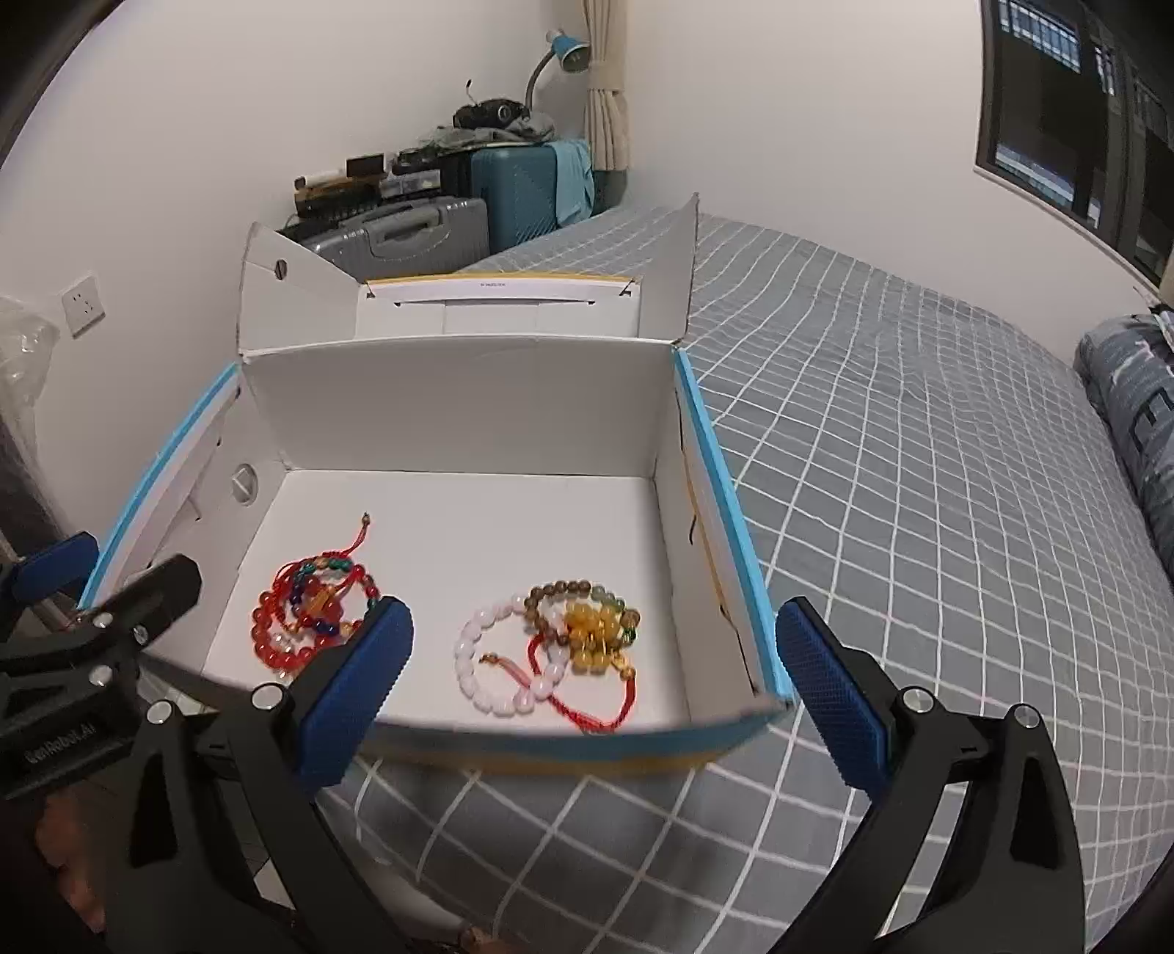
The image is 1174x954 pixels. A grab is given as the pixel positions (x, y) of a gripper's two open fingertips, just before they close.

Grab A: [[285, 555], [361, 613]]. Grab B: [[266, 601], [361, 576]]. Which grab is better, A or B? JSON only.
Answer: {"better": "A", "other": "slips"}

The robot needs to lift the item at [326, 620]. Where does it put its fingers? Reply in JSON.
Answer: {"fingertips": [[280, 569], [350, 612]]}

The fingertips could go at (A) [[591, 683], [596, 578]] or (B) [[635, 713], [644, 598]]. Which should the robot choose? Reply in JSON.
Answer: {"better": "A", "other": "slips"}

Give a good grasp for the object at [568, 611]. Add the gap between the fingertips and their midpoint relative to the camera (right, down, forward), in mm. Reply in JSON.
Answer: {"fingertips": [[569, 572], [587, 692]], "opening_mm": 81, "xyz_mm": [-13, 89, 256]}

